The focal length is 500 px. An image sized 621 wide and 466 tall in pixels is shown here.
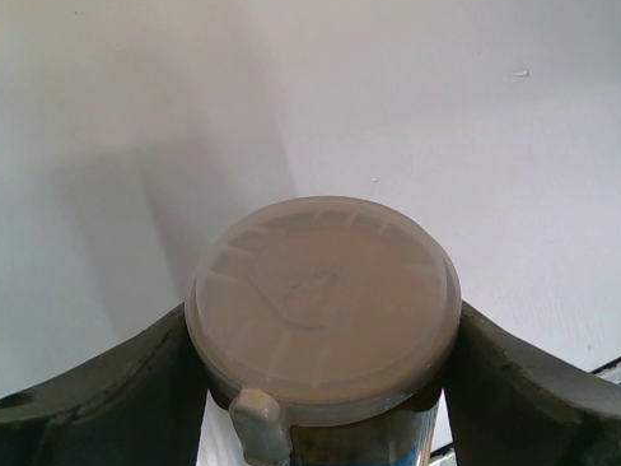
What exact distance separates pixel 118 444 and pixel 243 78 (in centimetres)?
19.5

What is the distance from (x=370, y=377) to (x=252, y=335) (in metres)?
0.027

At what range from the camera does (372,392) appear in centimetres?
9.8

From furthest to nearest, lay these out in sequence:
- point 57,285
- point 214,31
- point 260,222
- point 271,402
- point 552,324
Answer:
1. point 552,324
2. point 214,31
3. point 57,285
4. point 260,222
5. point 271,402

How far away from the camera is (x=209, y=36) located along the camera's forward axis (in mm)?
241

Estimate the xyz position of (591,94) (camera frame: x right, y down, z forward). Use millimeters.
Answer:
(172, -85, 297)

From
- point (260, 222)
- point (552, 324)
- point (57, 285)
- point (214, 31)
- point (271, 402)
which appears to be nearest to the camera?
point (271, 402)

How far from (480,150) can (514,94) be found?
0.042 metres

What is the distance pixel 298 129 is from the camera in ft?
0.813

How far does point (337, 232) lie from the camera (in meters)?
0.125

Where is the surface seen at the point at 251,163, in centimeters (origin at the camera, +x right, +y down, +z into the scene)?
(-2.8, -3.3, 24.0)

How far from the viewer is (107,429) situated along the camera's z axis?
7.8cm

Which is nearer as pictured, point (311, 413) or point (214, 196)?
point (311, 413)

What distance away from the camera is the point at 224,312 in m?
0.111

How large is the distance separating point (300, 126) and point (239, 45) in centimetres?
4.9

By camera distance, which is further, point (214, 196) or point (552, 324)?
point (552, 324)

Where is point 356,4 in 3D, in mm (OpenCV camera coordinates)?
(25, -121, 263)

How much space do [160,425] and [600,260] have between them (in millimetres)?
277

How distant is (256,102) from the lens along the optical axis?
24.4 cm

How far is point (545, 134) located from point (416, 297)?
22.0cm

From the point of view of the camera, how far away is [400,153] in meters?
0.260

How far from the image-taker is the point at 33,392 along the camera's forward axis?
0.272ft

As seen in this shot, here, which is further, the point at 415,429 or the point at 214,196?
the point at 214,196
